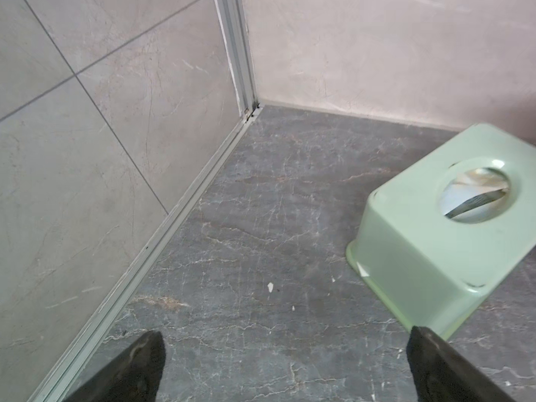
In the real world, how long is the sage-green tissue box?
202 mm
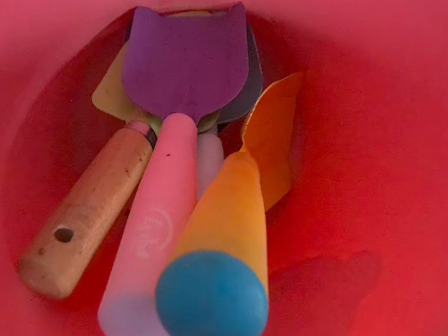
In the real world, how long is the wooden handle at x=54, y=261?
81 mm
